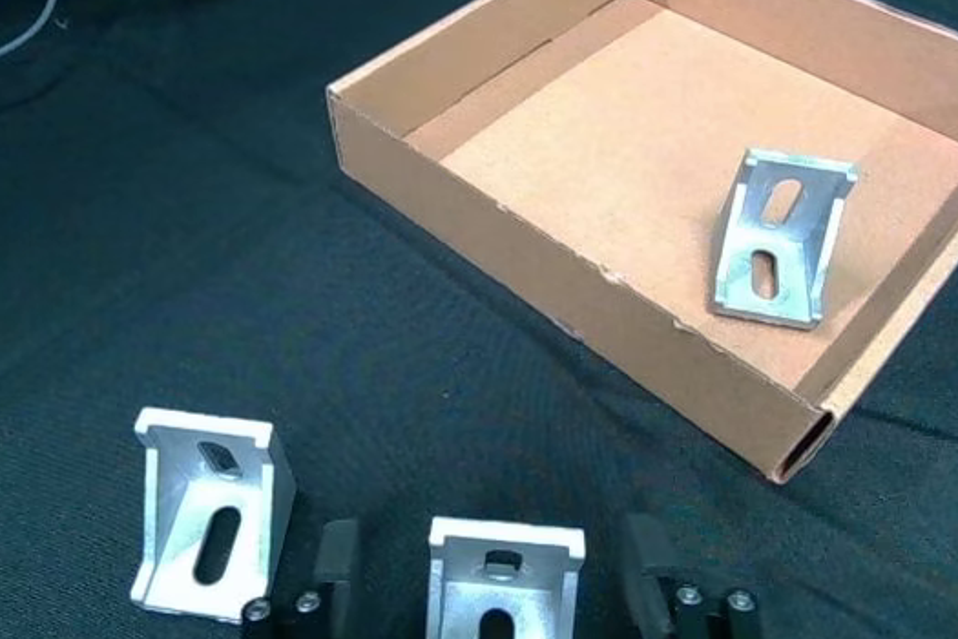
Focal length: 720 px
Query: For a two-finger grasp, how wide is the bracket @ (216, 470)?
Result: 3.7cm
